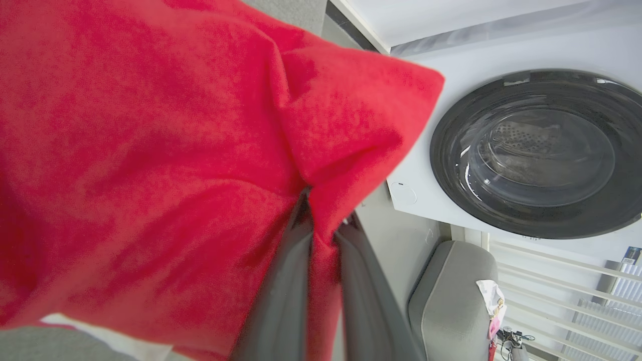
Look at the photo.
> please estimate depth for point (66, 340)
roughly 0.116 meters
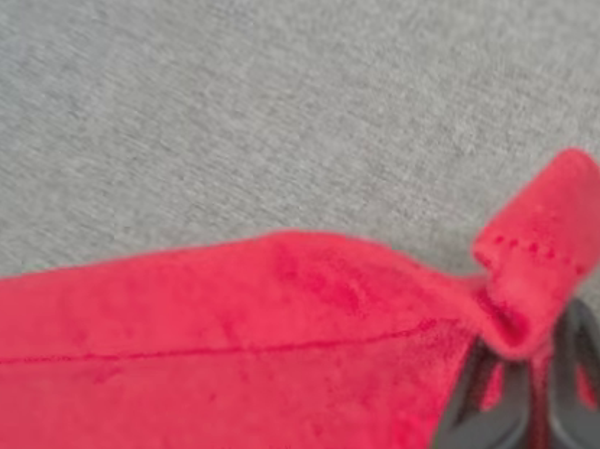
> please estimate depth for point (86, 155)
roughly 0.222 meters
